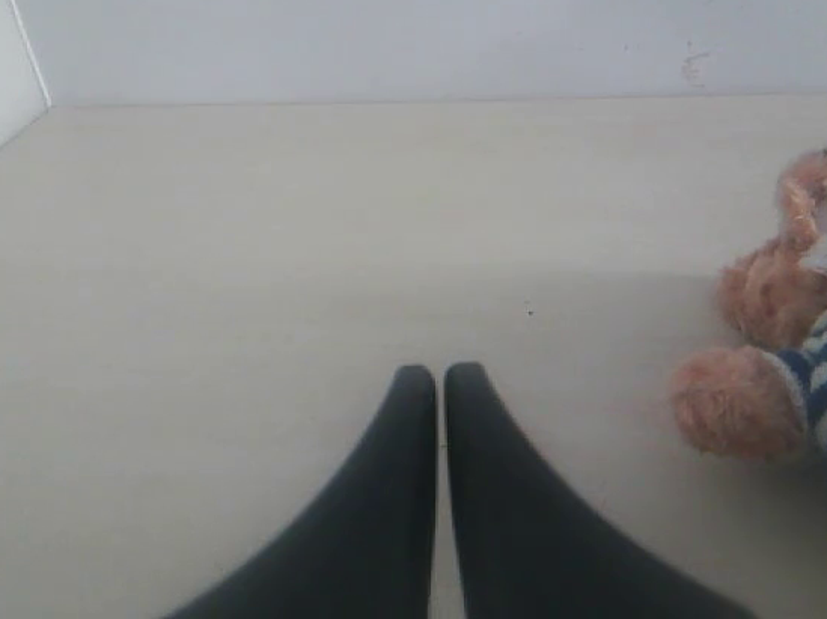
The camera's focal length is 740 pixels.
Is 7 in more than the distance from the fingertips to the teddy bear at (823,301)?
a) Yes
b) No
b)

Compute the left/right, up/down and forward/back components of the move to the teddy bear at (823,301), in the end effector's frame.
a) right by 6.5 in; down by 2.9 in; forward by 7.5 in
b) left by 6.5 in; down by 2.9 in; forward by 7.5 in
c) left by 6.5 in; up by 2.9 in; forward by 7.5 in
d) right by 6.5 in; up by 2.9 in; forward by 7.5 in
a)

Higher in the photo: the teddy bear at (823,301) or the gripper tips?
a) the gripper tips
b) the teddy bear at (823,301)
b)

